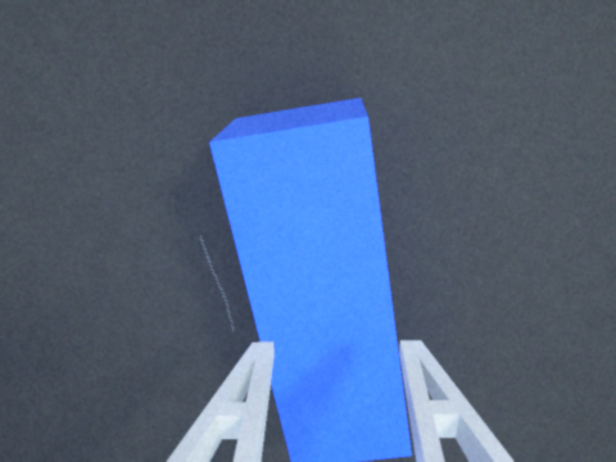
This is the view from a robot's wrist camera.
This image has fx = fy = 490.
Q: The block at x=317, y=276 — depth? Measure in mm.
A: It's 137 millimetres away.
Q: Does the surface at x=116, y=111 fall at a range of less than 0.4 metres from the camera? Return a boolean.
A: true
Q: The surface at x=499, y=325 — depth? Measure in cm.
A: Roughly 18.0 centimetres.
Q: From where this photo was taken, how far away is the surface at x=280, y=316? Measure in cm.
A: Around 14.2 centimetres.
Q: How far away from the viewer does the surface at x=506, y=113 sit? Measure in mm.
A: Its depth is about 151 millimetres.
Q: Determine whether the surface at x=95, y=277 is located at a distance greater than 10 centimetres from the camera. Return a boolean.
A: true
